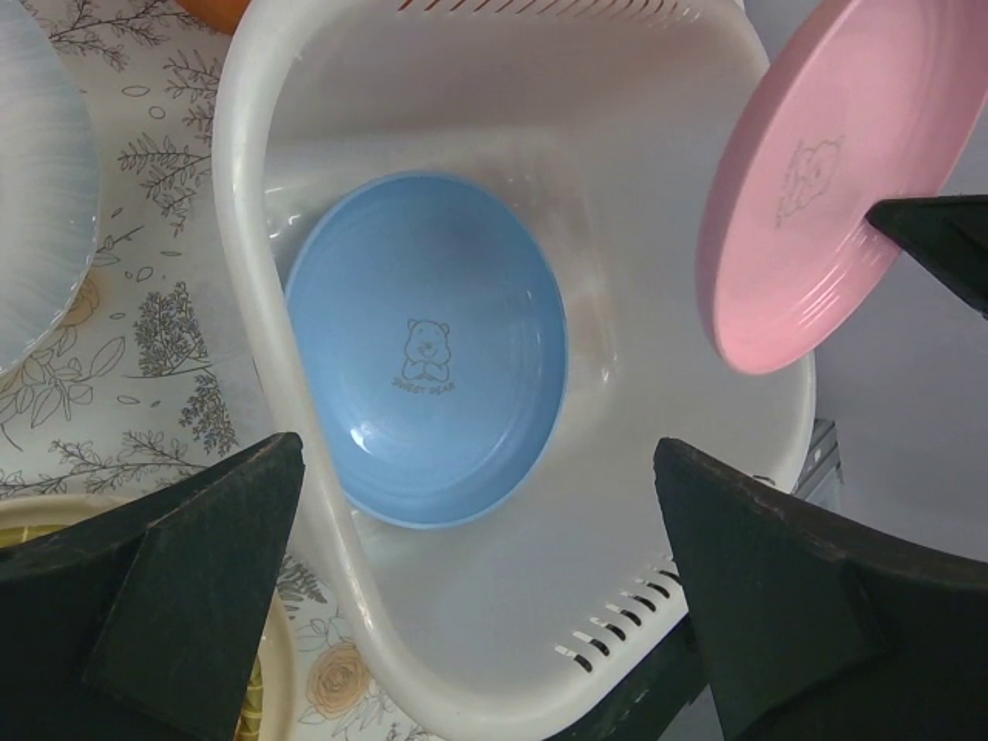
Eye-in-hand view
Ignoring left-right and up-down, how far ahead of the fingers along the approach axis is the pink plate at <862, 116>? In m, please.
0.196 metres

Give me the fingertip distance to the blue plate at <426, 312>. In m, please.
0.217 metres

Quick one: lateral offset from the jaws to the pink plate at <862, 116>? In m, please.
0.181 metres right

